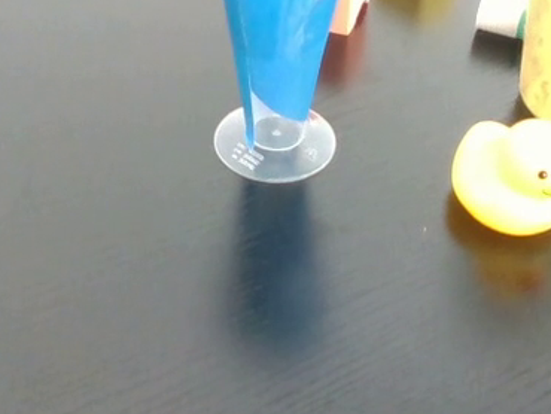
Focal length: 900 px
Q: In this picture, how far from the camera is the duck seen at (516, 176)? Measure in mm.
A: 346
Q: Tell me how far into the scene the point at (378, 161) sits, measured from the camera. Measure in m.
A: 0.396
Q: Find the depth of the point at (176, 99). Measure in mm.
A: 426
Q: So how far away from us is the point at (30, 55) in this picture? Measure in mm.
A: 447
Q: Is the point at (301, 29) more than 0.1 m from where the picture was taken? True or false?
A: True
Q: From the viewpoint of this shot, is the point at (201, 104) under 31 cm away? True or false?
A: False
